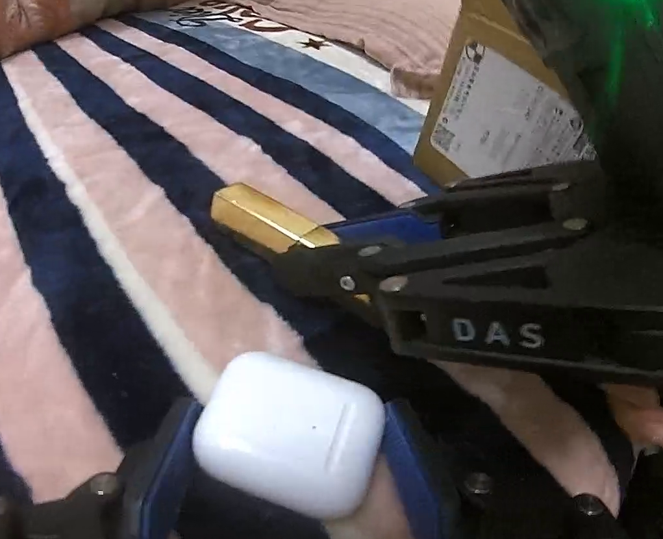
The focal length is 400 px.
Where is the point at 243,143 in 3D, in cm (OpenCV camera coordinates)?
(-5.0, -7.4, 22.1)

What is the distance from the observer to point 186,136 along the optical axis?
0.706 feet

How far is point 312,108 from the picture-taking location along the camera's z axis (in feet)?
0.891

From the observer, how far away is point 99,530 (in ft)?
0.176

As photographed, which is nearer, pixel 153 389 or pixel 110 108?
pixel 153 389

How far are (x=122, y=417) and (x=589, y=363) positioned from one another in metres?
0.124

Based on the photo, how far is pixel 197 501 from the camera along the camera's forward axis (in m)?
0.094

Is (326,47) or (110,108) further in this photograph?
(326,47)

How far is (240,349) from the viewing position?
0.132 m

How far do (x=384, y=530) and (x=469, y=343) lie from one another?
0.220ft

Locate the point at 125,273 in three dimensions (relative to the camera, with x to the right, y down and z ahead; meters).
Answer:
(-0.080, 0.000, 0.140)

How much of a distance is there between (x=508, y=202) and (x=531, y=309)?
0.082 meters

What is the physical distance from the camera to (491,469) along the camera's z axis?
4.66 inches

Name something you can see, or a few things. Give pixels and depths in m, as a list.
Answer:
- brown cardboard box [501, 78]: 0.173 m
- glossy white rounded earbud case [290, 436]: 0.100 m
- striped plush blanket [34, 228]: 0.144 m

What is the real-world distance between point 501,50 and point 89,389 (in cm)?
22.7

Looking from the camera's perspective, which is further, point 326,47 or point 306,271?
point 326,47

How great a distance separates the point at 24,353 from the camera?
10.5cm

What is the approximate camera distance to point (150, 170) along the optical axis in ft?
0.612
